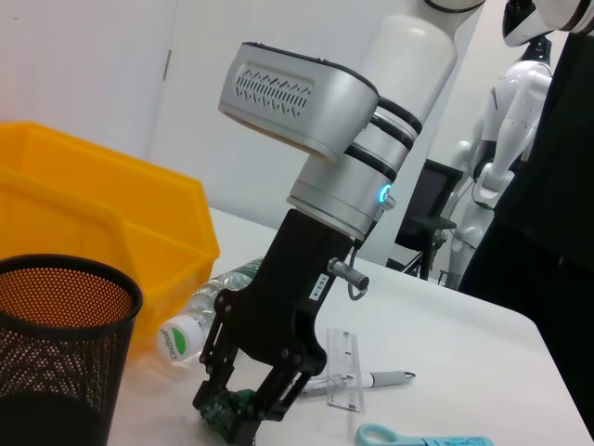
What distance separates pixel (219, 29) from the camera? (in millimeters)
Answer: approximately 800 mm
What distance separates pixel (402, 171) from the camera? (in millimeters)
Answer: approximately 818 mm
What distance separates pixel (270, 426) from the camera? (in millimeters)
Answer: approximately 406 mm
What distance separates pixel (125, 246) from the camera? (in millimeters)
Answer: approximately 381 mm
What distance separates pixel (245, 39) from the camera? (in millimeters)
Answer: approximately 798 mm
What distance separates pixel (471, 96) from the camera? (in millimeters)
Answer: approximately 2369 mm
